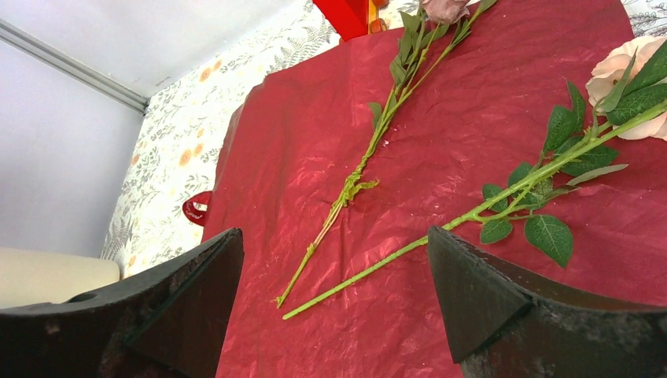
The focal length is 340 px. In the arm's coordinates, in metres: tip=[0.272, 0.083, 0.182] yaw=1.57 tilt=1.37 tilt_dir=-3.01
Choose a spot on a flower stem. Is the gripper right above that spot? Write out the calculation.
Flower stem: pixel (547, 171)
Going straight down, the gripper lands at: (458, 291)
Offset right in the image: about 0.086 m
Offset up in the image: about 0.075 m
Image right, in the arm's axes = (cos(yaw), sin(yaw)) = (cos(1.57), sin(1.57)) = (0.001, 1.000)
Image up, in the arm's axes = (-sin(yaw), cos(yaw)) = (-1.000, 0.001)
Move = offset right * image right + offset up * image up = 0.086 * (0.001, 1.000) + 0.075 * (-1.000, 0.001) = (-0.075, 0.086) m
Goal = tip + move = (0.272, 0.083) + (-0.075, 0.086) = (0.197, 0.169) m
Distance to move = sqrt((-0.075)^2 + 0.086^2) = 0.114 m
Lined up (within 0.02 m)? 0.114 >= 0.02, so no
